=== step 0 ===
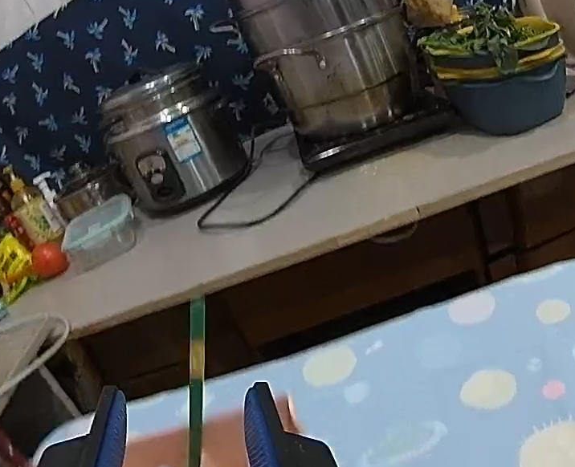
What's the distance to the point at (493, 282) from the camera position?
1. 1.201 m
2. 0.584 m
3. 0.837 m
3. 0.837 m
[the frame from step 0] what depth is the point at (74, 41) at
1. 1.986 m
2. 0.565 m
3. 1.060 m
3. 1.060 m
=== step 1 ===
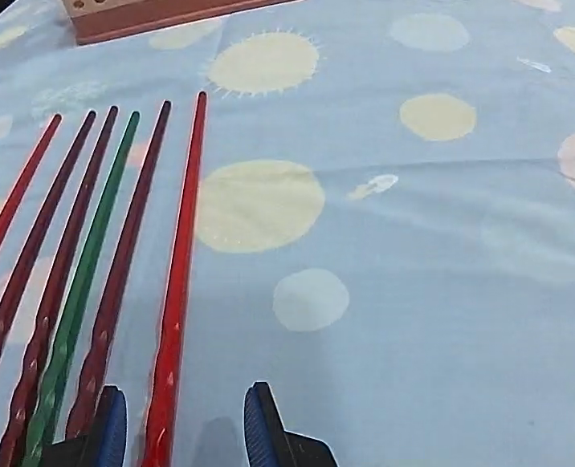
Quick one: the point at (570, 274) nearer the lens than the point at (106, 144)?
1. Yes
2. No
1. Yes
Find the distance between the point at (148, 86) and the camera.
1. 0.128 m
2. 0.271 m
2. 0.271 m
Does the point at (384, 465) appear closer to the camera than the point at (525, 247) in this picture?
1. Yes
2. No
1. Yes
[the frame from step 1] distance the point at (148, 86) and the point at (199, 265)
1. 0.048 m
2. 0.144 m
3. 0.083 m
2. 0.144 m
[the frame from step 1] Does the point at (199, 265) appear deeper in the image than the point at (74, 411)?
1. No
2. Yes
2. Yes
